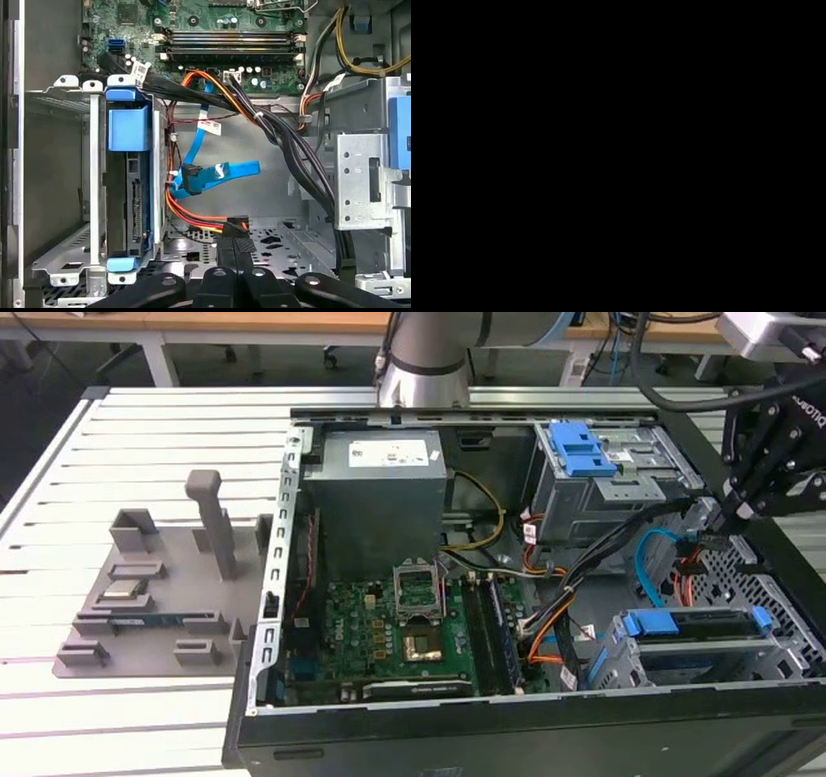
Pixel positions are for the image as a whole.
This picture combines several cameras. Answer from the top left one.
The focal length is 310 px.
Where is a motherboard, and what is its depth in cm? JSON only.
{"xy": [223, 6], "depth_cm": 34.0}
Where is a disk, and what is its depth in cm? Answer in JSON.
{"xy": [131, 192], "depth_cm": 19.7}
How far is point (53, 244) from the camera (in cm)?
25.6
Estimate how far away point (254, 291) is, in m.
0.10
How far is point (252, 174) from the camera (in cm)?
22.7
